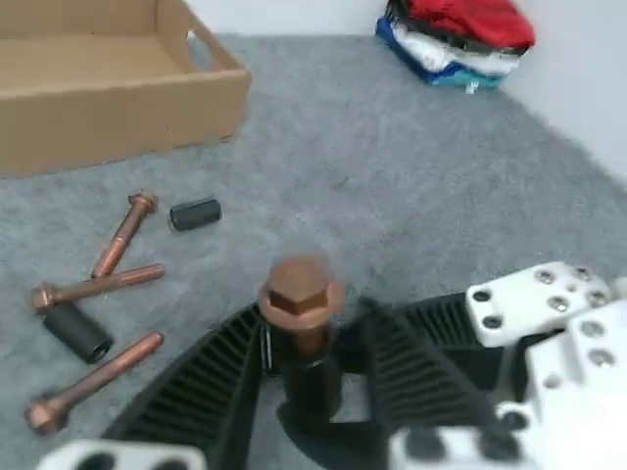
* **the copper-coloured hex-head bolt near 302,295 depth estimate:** 10.2 cm.
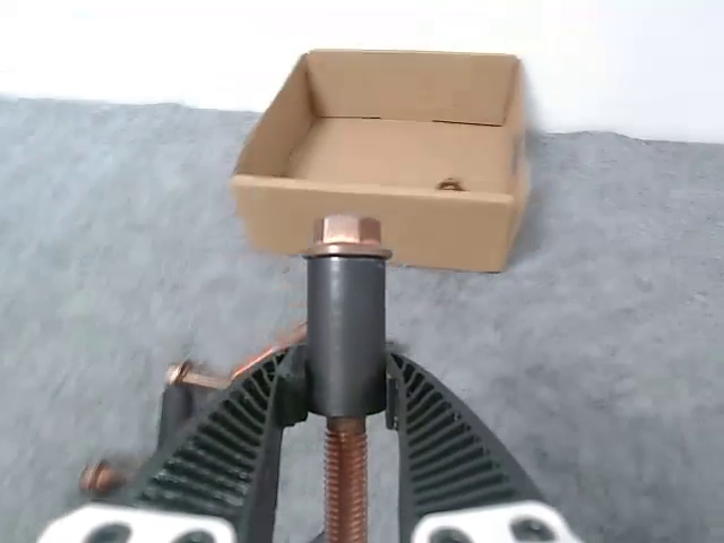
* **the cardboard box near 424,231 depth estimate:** 33.6 cm.
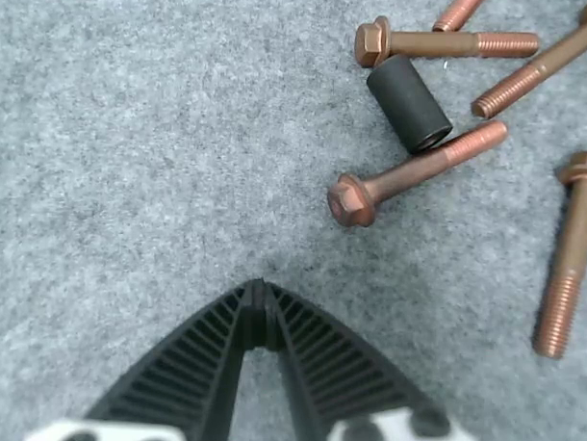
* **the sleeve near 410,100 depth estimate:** 15.9 cm.
